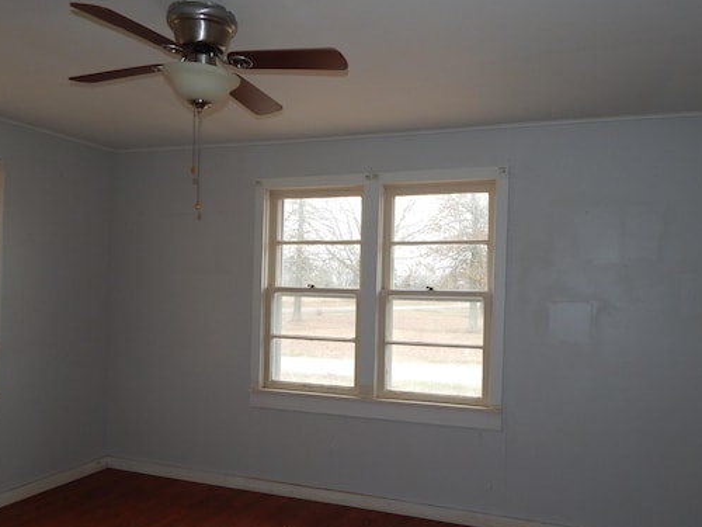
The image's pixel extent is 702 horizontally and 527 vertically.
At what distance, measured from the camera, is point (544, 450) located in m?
3.33

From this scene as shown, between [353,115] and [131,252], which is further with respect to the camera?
[131,252]

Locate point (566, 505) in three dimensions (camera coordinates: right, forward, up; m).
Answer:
(1.32, 3.26, -1.48)

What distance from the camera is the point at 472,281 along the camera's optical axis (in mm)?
3647

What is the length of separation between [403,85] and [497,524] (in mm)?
2701

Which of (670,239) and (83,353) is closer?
(670,239)

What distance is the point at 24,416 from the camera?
12.8ft

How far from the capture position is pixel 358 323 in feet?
12.6

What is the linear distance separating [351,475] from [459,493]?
757mm

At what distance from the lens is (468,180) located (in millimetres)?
3630

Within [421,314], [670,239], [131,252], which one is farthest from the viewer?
[131,252]

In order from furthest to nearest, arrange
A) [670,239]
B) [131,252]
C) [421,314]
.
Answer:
[131,252] → [421,314] → [670,239]

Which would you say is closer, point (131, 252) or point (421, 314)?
point (421, 314)

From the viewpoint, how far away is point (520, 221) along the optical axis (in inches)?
136

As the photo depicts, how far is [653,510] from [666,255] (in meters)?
1.49

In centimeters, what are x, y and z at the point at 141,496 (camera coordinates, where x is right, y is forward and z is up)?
(-148, 389, -165)

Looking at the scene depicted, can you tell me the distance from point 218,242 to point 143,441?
5.63 ft

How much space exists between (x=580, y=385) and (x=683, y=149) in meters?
1.49

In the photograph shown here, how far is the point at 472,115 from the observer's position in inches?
132

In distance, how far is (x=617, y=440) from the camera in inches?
125

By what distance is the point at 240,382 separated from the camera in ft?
13.5

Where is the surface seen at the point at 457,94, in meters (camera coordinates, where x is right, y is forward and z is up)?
(0.57, 2.99, 0.90)

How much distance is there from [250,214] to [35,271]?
155 cm
